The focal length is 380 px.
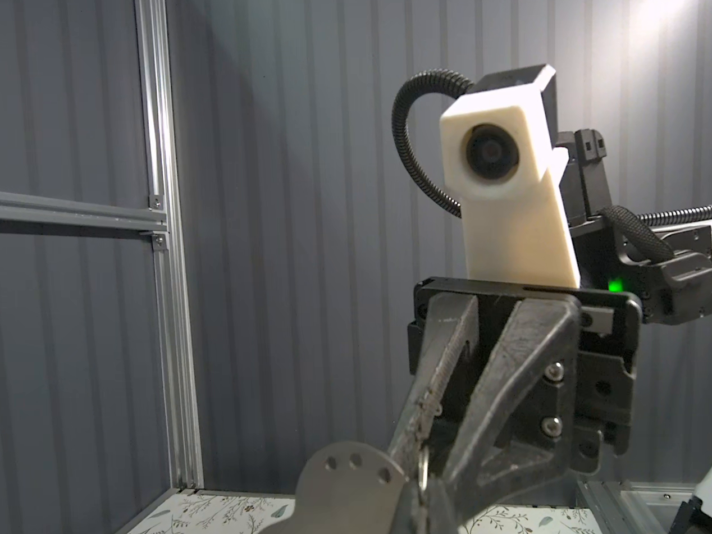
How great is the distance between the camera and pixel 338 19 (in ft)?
2.206

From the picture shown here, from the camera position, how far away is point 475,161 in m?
0.132

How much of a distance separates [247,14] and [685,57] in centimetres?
72.4

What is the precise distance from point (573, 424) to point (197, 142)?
0.763 m

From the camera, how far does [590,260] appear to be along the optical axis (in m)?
0.228

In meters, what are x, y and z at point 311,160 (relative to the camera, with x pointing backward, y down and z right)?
(-0.696, -0.173, -0.071)

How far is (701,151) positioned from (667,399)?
0.382m

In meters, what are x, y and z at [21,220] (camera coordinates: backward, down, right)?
(-0.542, -0.050, -0.398)

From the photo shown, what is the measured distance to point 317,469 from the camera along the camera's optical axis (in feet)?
0.351

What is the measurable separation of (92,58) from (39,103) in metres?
0.121

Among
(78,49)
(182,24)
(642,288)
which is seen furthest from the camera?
(182,24)

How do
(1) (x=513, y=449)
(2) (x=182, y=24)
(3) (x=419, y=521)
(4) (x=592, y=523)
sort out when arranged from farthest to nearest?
(2) (x=182, y=24)
(4) (x=592, y=523)
(1) (x=513, y=449)
(3) (x=419, y=521)

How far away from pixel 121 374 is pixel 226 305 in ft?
0.602

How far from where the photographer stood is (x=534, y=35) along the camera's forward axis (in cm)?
58.4

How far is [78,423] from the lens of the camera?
61.2 cm

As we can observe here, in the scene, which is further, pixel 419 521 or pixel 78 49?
pixel 78 49

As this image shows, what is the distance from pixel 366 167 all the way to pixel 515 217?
542 millimetres

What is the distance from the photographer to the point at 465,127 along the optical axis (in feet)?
0.413

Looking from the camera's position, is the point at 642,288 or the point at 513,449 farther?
the point at 642,288

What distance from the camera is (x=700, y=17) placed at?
0.515 metres

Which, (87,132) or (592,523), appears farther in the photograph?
(87,132)

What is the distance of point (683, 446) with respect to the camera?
54.0 centimetres

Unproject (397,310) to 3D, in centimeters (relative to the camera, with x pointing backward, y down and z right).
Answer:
(-66.4, 7.2, 7.9)
